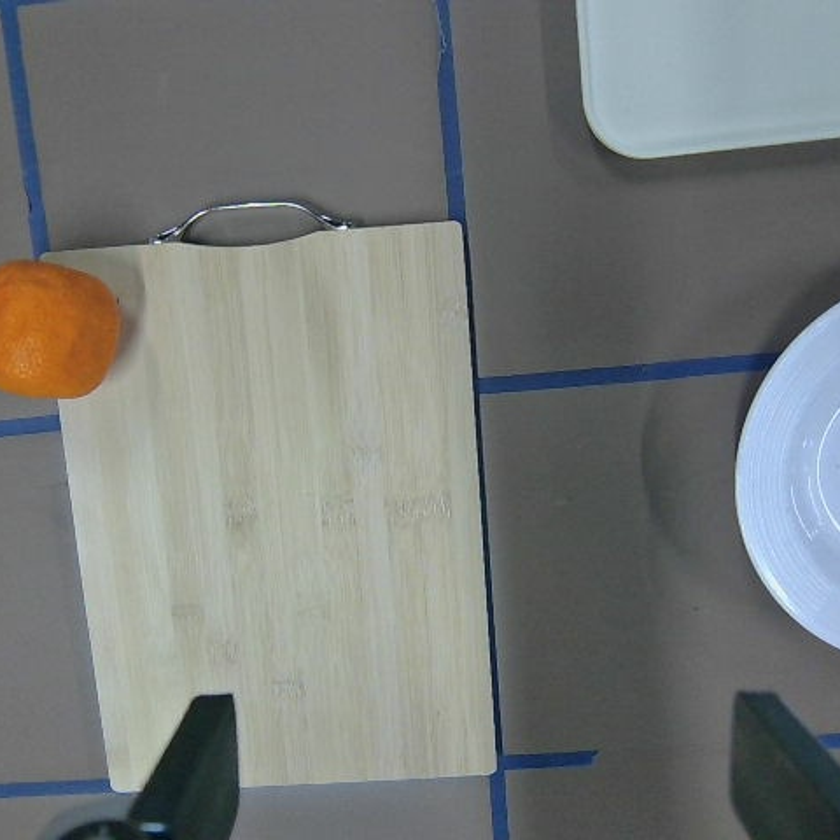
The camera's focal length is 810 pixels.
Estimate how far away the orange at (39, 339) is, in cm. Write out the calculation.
Real span ≈ 6.7 cm
Opposite edges: (30, 395), (52, 264)
Apparent span = √((52 − 30)² + (395 − 264)²) = 133 px
Depth = focal length × real span ÷ apparent span = 810 × 6.7 ÷ 133 = 40.8 cm
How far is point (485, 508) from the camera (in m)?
0.487
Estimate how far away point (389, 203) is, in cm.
46.3
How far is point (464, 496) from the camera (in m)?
0.478
